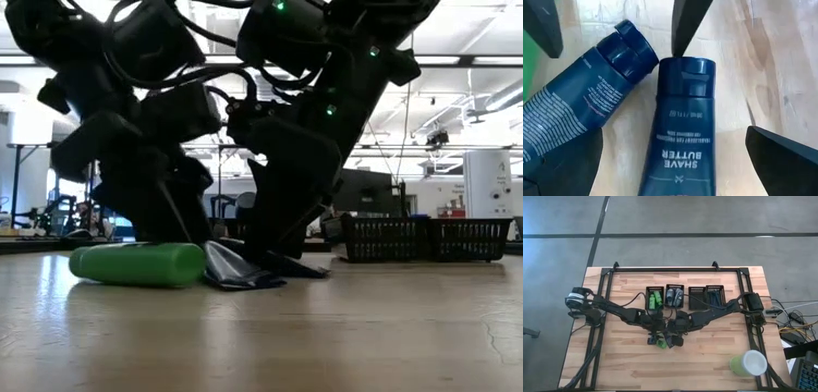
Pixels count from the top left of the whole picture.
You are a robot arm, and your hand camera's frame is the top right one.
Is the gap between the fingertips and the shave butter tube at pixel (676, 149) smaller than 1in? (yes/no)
yes
